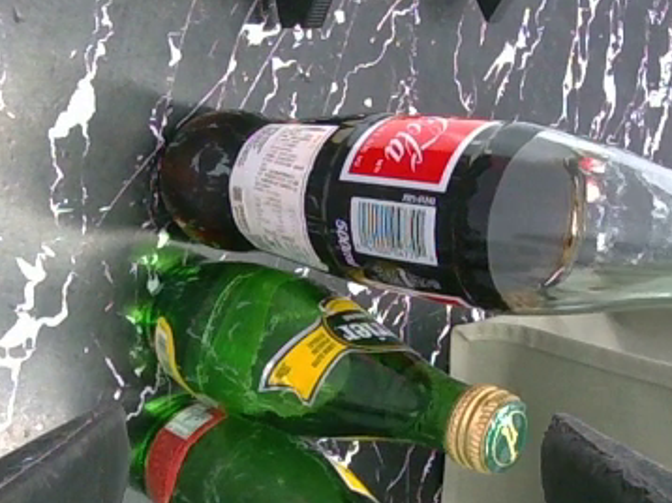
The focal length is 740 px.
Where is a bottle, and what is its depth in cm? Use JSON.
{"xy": [522, 218], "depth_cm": 20.5}
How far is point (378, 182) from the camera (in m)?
0.232
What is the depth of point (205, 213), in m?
0.314
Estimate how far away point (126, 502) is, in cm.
36.3
